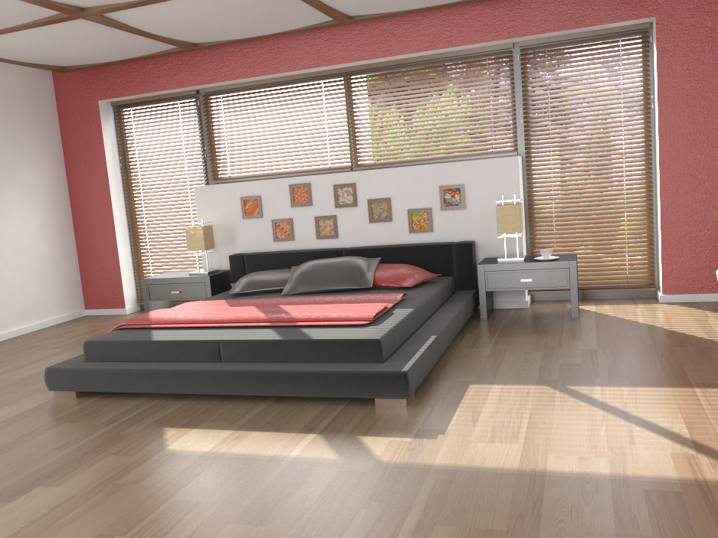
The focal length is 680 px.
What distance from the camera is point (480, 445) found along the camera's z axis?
9.04 feet

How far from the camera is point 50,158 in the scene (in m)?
6.56

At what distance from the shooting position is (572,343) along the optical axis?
4238mm

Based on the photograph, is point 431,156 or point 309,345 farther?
point 431,156

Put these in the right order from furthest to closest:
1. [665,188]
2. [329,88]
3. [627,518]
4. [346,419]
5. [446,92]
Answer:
[329,88] → [446,92] → [665,188] → [346,419] → [627,518]

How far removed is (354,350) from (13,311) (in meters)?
4.02

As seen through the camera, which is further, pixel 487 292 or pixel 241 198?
pixel 241 198

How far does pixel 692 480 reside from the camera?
2.31 meters

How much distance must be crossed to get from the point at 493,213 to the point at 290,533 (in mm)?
3734

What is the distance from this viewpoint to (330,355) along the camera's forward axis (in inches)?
138

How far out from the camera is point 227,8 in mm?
4600

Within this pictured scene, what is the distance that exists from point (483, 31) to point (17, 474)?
442cm

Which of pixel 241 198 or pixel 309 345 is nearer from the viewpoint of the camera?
pixel 309 345

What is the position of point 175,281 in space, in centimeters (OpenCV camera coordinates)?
(-160, 11, 590)

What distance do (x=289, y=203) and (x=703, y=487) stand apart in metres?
4.29

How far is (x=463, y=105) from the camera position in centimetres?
566

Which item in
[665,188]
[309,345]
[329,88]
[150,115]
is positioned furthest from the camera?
[150,115]

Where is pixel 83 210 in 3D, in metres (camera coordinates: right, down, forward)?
(-2.76, -0.59, 6.75)

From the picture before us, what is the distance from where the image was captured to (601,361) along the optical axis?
3791 millimetres

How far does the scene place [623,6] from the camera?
5.02 metres

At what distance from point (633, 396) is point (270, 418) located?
1719mm

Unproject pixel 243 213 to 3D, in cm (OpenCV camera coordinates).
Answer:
(-104, -50, 609)

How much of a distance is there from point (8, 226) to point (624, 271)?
531 cm
